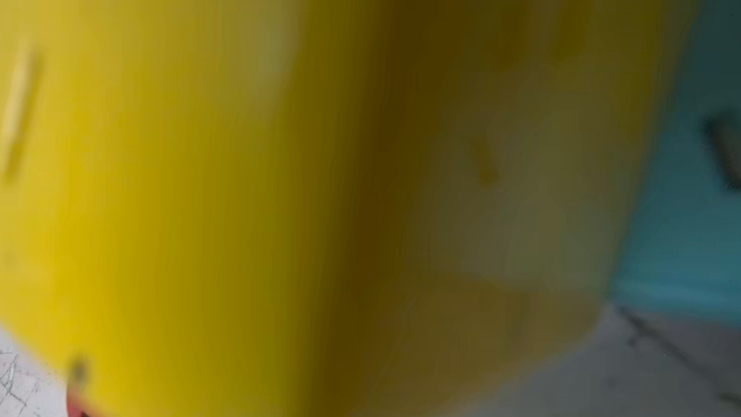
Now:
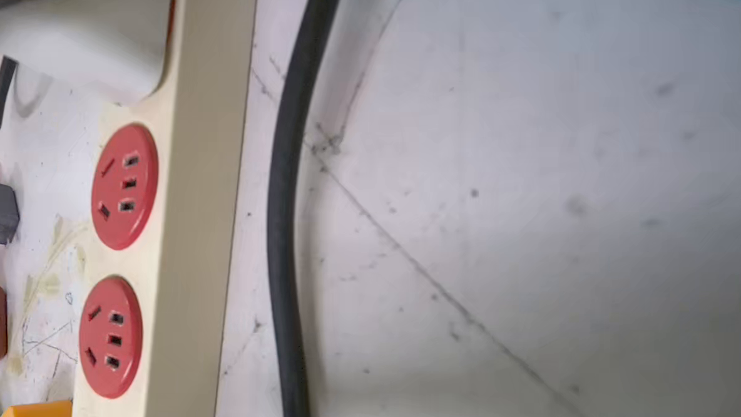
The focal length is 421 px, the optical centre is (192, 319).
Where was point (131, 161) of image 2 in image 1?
moved
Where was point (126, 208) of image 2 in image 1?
moved
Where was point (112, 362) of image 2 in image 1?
moved
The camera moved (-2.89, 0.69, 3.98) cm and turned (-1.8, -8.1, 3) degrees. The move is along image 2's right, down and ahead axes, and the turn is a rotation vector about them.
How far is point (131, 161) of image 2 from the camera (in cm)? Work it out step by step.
Same point in image 1: it moved, so can't triangulate
Estimated depth ~ 13.1 cm
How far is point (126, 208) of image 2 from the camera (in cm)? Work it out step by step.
Same point in image 1: it moved, so can't triangulate
Estimated depth ~ 13.2 cm
